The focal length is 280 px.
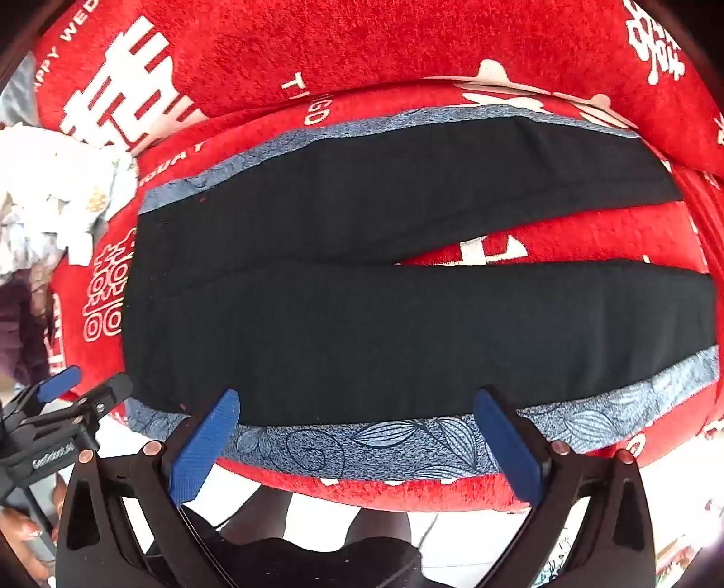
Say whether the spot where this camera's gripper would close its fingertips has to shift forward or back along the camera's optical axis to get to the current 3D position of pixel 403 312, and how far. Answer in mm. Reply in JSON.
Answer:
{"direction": "forward", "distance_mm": 61}

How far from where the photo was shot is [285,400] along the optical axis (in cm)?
20.9

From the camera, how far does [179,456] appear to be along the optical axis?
0.203 feet

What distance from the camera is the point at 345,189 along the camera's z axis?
0.780 feet

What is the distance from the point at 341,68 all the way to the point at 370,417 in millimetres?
378

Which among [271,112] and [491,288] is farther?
[271,112]

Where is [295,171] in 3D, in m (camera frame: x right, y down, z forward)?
(-0.063, -0.141, 0.258)

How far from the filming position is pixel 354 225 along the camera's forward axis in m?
0.23

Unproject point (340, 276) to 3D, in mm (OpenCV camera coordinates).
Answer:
(-11, -23, 199)

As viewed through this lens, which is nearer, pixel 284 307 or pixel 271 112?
pixel 284 307

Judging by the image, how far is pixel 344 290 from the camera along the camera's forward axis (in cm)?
19.8

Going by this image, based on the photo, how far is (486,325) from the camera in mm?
179

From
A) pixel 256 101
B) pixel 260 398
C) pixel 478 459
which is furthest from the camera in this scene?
pixel 256 101

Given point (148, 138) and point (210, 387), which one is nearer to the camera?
point (210, 387)

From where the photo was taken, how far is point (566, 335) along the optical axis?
16.5cm

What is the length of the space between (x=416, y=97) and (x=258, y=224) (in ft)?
0.81

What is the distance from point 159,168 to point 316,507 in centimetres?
92.6

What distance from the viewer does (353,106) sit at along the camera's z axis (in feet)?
0.94

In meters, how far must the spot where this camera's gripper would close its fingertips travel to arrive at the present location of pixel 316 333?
0.08

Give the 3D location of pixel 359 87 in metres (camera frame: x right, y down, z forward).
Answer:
(0.003, -0.293, 0.286)

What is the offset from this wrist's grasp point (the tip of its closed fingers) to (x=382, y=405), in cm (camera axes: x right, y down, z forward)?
(1.7, 3.4, 6.3)

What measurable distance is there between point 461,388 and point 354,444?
9.0cm

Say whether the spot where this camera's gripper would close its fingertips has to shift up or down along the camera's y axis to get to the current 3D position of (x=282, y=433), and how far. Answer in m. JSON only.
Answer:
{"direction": "down", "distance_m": 0.066}

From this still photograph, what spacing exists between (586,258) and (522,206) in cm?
7.5

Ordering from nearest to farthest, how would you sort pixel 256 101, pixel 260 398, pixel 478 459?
pixel 478 459
pixel 260 398
pixel 256 101

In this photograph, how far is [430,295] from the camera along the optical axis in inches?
7.40

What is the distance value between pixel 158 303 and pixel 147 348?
5.7cm
